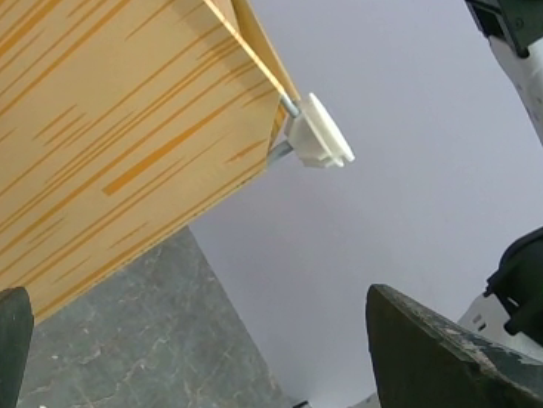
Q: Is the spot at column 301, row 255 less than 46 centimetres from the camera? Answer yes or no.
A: no
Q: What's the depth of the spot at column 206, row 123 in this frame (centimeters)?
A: roughly 24.3 centimetres
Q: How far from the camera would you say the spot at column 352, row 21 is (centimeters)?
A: roughly 89.4 centimetres
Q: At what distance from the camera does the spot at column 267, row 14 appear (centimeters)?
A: roughly 93.8 centimetres
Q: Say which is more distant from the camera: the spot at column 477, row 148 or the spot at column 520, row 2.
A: the spot at column 477, row 148
